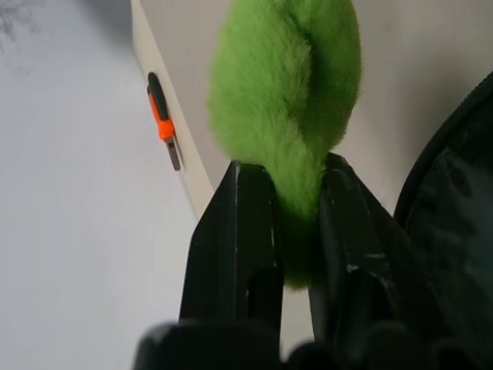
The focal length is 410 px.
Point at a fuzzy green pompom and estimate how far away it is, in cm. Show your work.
Position in the image: (286, 66)
Endpoints: (208, 98), (344, 130)
Size in pixels = √((344 - 208)² + (130 - 98)²) = 140 px
Actual size ≈ 2.9 cm
Depth = focal length × actual size / size in pixels = 410 × 2.9 / 140 = 8.5 cm
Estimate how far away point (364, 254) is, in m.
0.06
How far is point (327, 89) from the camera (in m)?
0.08
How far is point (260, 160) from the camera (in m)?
0.08
